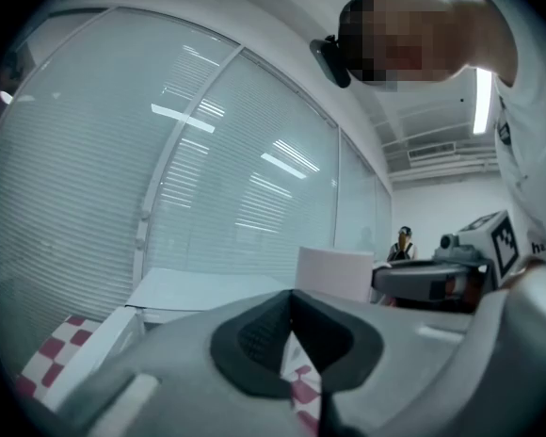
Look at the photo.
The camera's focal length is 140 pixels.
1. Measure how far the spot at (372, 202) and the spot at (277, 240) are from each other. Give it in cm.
They're about 175.5 cm apart.
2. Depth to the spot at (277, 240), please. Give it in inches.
Estimated at 32.3 in.
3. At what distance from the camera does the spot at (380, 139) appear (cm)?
The camera is 249.1 cm from the spot at (380, 139).
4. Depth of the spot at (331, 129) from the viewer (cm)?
Roughly 126.4 cm from the viewpoint.
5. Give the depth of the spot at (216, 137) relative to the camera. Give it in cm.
64.8 cm from the camera.
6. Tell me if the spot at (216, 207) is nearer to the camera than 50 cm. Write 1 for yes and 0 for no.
0
